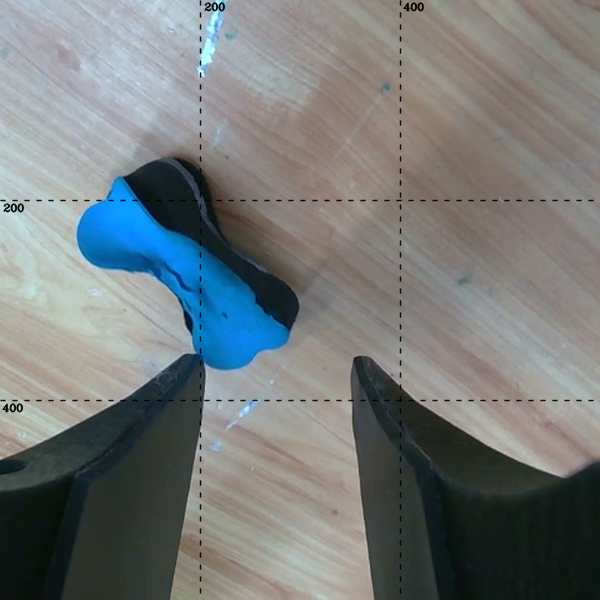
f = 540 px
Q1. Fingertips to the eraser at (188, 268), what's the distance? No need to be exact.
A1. 41 millimetres.

